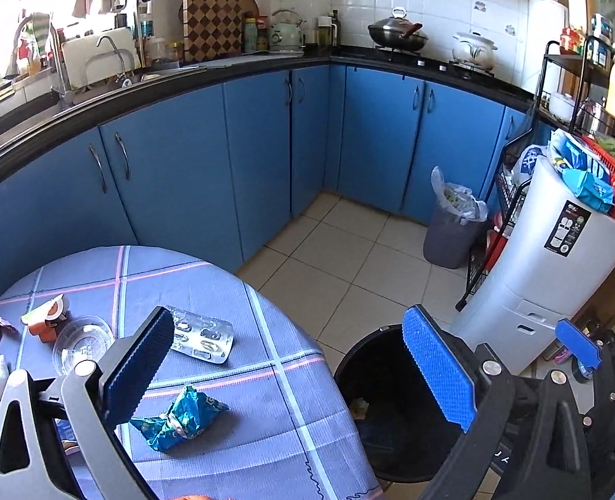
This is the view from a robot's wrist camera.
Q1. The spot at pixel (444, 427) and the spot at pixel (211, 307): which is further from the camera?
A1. spot at pixel (444, 427)

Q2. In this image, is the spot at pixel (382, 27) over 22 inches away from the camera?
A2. Yes

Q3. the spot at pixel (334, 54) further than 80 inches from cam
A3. No

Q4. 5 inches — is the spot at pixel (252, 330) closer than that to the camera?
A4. No

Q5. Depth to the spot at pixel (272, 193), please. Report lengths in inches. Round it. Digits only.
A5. 44

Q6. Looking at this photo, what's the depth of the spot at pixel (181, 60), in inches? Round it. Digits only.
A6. 34

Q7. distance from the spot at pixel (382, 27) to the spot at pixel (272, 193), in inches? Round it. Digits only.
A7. 40

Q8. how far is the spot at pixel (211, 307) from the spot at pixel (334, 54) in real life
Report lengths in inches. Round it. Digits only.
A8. 62

